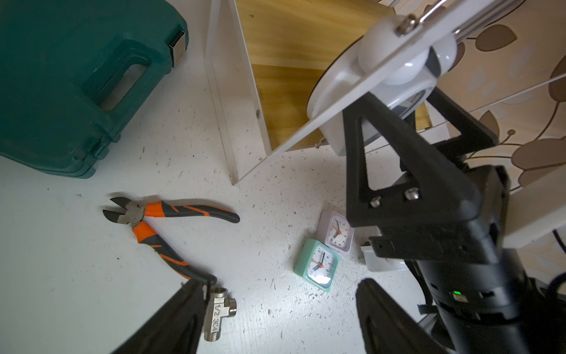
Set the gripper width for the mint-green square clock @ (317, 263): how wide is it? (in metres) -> About 0.065 metres.
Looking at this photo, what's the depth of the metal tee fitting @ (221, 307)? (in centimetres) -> The metal tee fitting @ (221, 307) sits about 25.1 centimetres away.
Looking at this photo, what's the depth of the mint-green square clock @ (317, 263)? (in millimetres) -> The depth is 318 millimetres.
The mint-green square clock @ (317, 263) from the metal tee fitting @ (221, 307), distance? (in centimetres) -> I get 15.2 centimetres.
